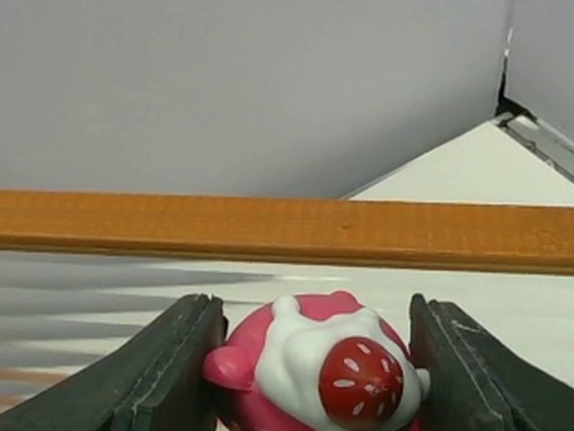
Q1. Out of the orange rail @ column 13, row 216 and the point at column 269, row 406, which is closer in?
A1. The point at column 269, row 406

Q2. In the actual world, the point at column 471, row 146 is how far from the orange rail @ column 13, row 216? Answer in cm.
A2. 48.9 cm

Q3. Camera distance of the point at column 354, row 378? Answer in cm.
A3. 10.9 cm

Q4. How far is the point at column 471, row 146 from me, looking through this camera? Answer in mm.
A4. 644 mm

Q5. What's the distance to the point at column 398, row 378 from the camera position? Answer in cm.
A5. 11.2 cm

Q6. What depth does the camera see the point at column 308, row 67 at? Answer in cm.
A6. 54.6 cm

